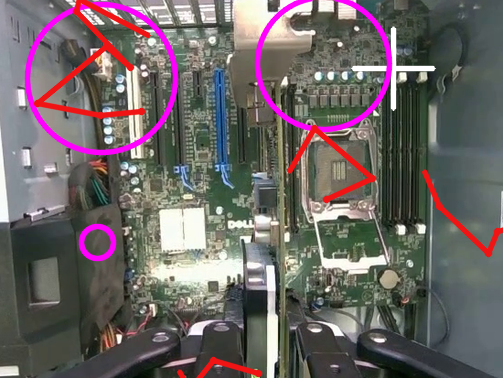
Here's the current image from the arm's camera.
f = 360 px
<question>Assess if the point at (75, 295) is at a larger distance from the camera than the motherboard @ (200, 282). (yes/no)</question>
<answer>no</answer>
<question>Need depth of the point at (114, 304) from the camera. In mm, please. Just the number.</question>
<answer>316</answer>
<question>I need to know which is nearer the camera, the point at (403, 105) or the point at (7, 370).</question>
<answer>point at (7, 370)</answer>
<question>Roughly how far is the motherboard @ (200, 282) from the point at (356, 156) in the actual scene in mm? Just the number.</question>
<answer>202</answer>
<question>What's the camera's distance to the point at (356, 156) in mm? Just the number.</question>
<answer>362</answer>
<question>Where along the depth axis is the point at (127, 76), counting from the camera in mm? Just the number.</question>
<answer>331</answer>
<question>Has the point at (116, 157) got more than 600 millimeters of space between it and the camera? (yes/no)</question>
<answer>no</answer>
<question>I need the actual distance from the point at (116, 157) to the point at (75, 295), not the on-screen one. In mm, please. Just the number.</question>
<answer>146</answer>
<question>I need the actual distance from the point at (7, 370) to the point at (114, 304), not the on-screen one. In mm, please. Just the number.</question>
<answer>97</answer>
